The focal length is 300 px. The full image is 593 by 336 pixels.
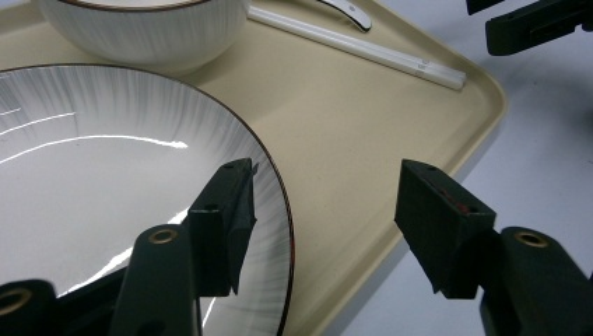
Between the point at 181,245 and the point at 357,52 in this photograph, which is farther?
the point at 357,52

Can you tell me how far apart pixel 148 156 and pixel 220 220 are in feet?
0.566

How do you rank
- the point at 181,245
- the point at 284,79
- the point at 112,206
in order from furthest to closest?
1. the point at 284,79
2. the point at 112,206
3. the point at 181,245

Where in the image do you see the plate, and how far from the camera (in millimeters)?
(105,184), 206 millimeters

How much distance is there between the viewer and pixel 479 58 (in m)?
0.326

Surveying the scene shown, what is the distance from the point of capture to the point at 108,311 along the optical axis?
2.56 inches

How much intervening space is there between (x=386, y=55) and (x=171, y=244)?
300 mm

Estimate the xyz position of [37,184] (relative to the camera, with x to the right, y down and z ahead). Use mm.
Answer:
(-172, 11, 200)

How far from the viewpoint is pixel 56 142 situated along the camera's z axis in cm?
21.5

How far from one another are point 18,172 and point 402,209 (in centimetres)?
24.2

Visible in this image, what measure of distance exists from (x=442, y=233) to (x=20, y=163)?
25.9cm

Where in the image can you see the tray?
(449, 140)

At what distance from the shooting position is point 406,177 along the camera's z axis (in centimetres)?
9.5

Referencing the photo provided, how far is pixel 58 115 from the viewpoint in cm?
21.4

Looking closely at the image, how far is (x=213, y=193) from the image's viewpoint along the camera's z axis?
8.2 cm

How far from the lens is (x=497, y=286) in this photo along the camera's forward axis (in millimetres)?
67

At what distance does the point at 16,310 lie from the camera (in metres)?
0.054

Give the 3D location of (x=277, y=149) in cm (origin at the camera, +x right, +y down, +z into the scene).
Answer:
(-1.3, -1.4, 23.5)

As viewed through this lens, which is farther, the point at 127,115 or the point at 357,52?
the point at 357,52
